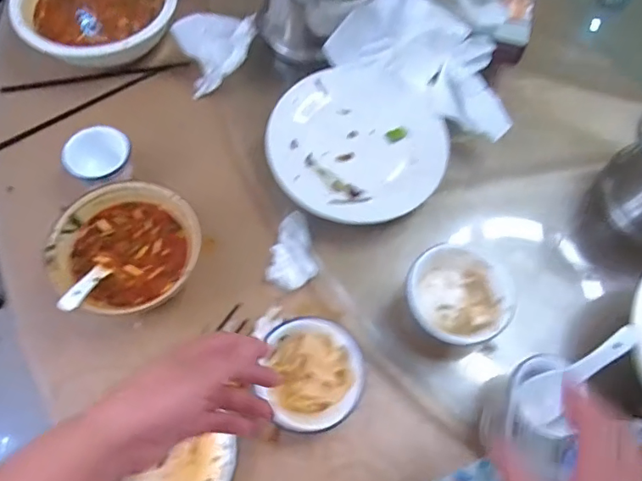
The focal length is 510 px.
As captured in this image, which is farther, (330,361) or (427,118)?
(427,118)

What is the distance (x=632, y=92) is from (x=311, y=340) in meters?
0.599

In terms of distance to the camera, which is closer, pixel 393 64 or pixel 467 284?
pixel 467 284

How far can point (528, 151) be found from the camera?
2.281 ft

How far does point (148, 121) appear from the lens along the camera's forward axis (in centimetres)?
69.7

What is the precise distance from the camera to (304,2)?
65.1cm

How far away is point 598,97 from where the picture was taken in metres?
0.733

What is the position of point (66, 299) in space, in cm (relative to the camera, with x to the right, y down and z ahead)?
(-26.1, 6.0, 52.2)

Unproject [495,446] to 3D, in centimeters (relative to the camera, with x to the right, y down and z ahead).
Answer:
(18.1, 21.4, 52.7)

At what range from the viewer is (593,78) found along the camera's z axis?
2.534 feet

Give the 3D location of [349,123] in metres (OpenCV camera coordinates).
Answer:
(0.037, -0.152, 0.659)

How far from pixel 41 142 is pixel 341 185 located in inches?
15.88

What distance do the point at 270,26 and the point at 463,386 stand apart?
0.529m

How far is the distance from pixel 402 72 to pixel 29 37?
504 millimetres

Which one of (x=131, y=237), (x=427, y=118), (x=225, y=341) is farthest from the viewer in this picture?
(x=427, y=118)

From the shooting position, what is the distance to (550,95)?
29.41 inches

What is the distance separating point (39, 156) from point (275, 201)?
0.316 metres

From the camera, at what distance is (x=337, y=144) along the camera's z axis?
648 mm

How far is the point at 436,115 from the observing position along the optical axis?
65.6cm

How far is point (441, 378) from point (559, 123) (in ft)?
1.313

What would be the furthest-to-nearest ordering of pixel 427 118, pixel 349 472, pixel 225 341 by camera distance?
pixel 427 118, pixel 349 472, pixel 225 341

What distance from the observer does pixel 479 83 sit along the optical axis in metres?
0.688

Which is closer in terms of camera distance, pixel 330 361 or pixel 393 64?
pixel 330 361
